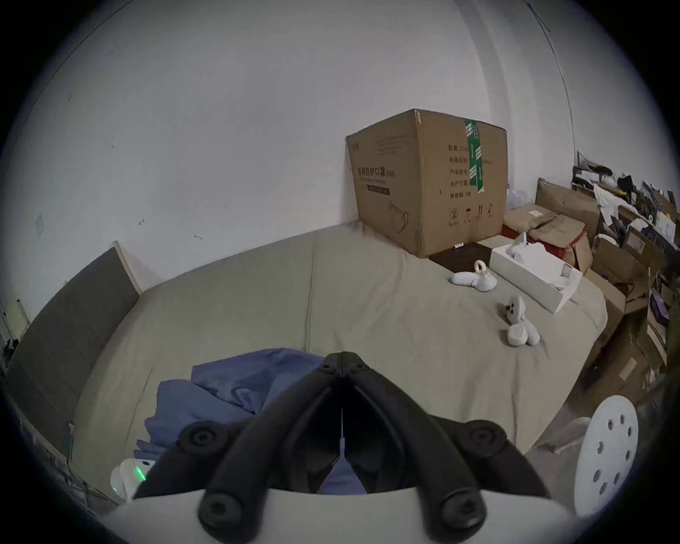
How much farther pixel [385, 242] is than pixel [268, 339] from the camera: 37 centimeters.
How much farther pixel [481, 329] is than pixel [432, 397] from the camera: 9 centimeters.
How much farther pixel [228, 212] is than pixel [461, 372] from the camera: 64 centimeters.
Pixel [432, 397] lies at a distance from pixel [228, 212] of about 113 centimeters.
